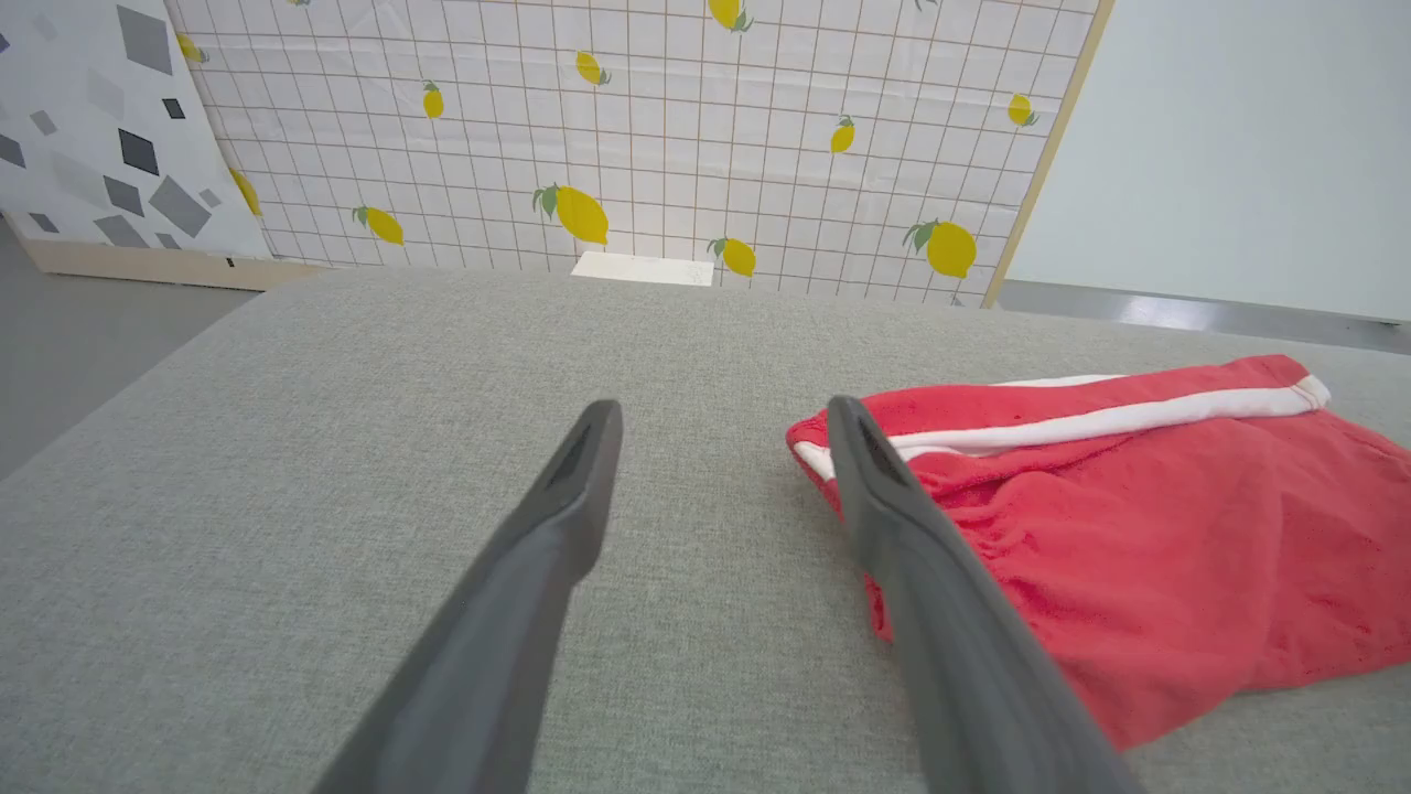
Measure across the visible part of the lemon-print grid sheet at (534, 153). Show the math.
Real size ≈ 126.9 cm
Endpoints: (223, 153), (1055, 153)
Size in pixels = 1055 - 223 = 832 px
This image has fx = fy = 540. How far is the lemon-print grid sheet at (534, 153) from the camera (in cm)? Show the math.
Distance = focal length × real size / size in pixels = 540 × 126.9 / 832 = 82.4 cm
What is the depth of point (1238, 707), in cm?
16.4
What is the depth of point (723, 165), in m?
0.801
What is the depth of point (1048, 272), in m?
1.041
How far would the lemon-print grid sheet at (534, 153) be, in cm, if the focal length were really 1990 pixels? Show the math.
Distance = focal length × real size / size in pixels = 1990 × 126.9 / 832 = 303.5 cm
